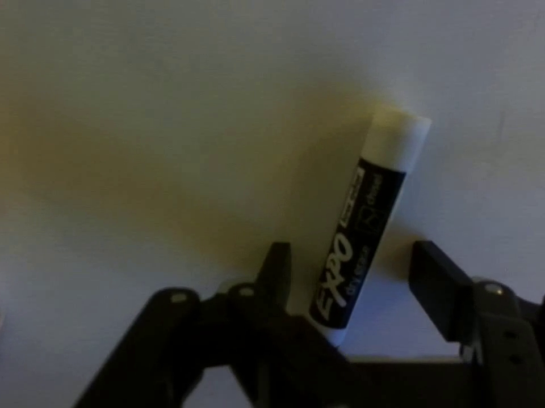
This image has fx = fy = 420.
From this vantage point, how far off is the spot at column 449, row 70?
about 14.5 centimetres
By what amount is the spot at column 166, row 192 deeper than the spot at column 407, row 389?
about 7.1 centimetres
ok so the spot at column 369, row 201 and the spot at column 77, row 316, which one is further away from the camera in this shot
the spot at column 77, row 316
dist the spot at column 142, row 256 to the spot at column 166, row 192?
about 3.0 centimetres
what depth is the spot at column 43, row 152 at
about 14.9 centimetres
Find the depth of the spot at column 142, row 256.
about 16.7 centimetres
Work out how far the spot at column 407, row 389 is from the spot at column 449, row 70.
about 10.9 centimetres
